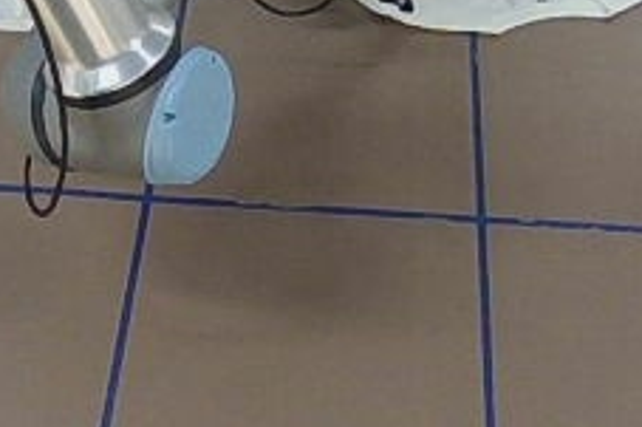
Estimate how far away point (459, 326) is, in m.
1.149
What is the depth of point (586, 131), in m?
1.314
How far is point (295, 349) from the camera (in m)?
1.137
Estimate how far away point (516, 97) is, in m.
1.350
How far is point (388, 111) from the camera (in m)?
1.335
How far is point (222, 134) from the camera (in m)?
0.910
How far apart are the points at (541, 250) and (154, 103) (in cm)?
56.5
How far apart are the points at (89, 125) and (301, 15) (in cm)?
63.8
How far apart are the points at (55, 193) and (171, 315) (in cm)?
22.7
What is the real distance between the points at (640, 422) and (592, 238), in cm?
23.3
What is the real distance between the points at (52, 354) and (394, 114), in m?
0.523
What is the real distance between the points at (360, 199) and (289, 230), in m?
0.097
